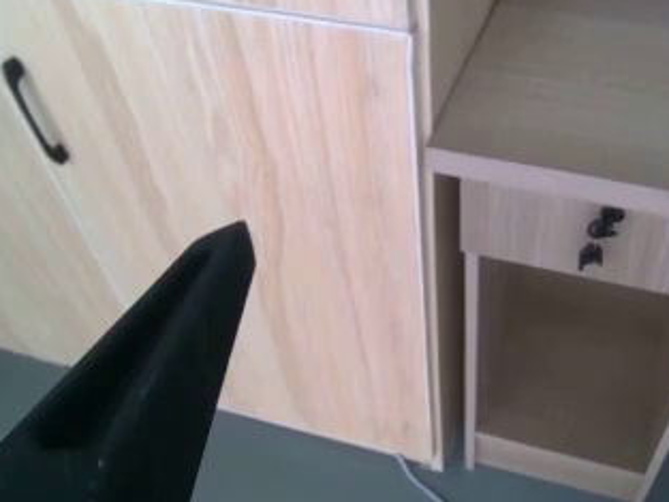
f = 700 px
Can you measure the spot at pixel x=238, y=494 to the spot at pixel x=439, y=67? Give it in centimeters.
77.7 centimeters
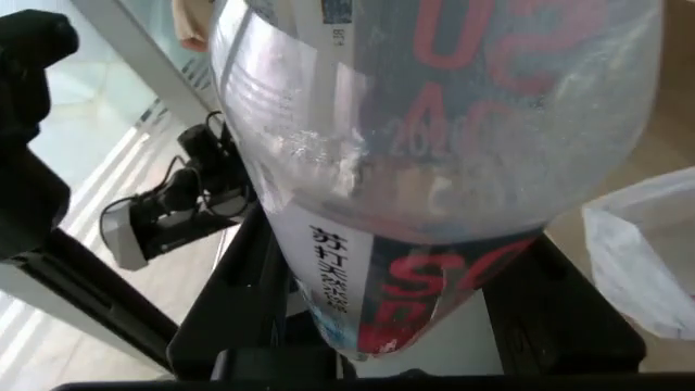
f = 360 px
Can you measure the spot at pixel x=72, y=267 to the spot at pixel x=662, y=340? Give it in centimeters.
72.3 centimeters
